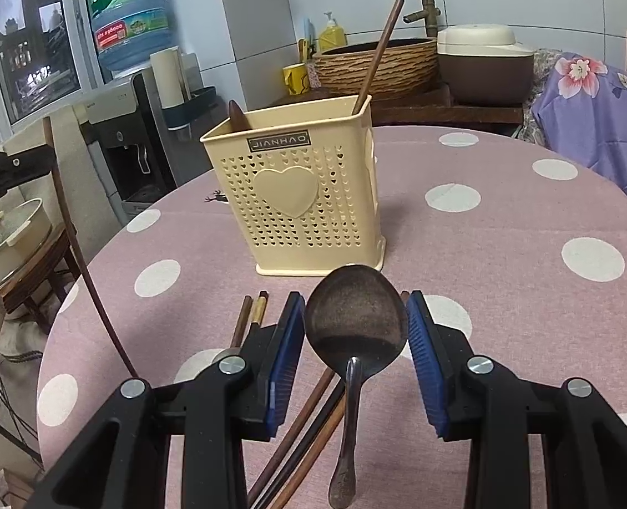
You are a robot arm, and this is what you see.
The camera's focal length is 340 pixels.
Q1. how far past the metal spoon at (355, 345) is the cream utensil holder at (294, 195), depth-wise
[a] 6.9 in [b] 3.6 in [c] 13.3 in
A1. a

Q2. So which is further, the point at (458, 34) or the point at (435, 278)?
[a] the point at (458, 34) [b] the point at (435, 278)
A2. a

Q3. How far back from the lens is the dark handle at (236, 115)?
[a] 12.0 in [b] 7.6 in [c] 4.9 in [d] 18.9 in
A3. a

Q4. Which of the point at (262, 69) and the point at (92, 359) is at the greater distance from the camera?
[a] the point at (262, 69) [b] the point at (92, 359)
A4. a

Q5. Please compute the straight-line distance between the point at (605, 21) and the cream utensil holder at (294, 195).
[a] 90.6 in [b] 49.5 in [c] 302.9 in [d] 165.6 in
A5. b

Q6. Do you think the point at (605, 21) or the point at (554, 304) is closer to the camera?
[a] the point at (554, 304) [b] the point at (605, 21)
A6. a

